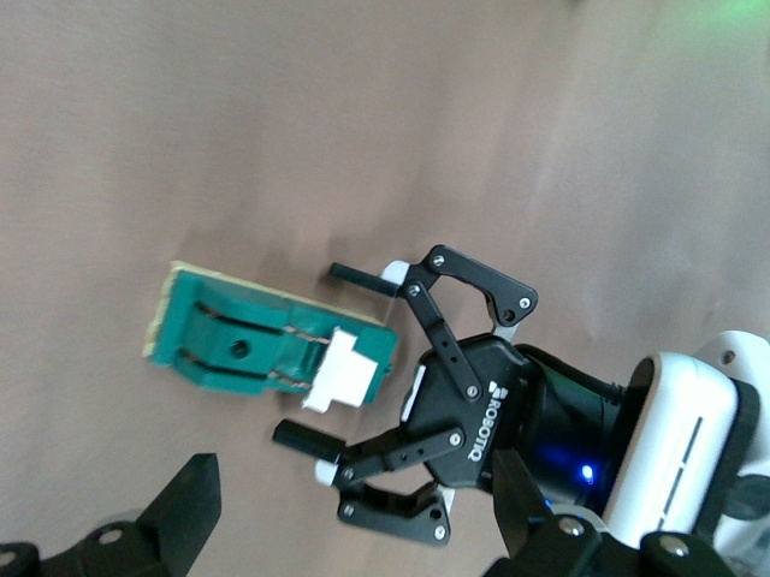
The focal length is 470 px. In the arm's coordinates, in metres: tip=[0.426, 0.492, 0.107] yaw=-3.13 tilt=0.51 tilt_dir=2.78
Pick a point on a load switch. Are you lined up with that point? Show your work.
Load switch: pixel (235, 340)
Going straight down, the gripper lands at: (292, 374)
Offset right in the image ≈ -0.027 m
Offset up in the image ≈ 0.028 m
Image right, in the arm's axes = (cos(yaw), sin(yaw)) = (cos(-3.13), sin(-3.13)) = (-1.000, -0.012)
Image up, in the arm's axes = (-sin(yaw), cos(yaw)) = (0.012, -1.000)
Move = offset right × image right + offset up × image up = -0.027 × (-1.000, -0.012) + 0.028 × (0.012, -1.000) = (0.027, -0.028) m
New position = tip + move = (0.426, 0.492) + (0.027, -0.028) = (0.453, 0.464) m
Distance to move = √(0.027² + (-0.028)²) = 0.039 m
Lined up (within 0.02 m)? 0.039 ≥ 0.02, so no
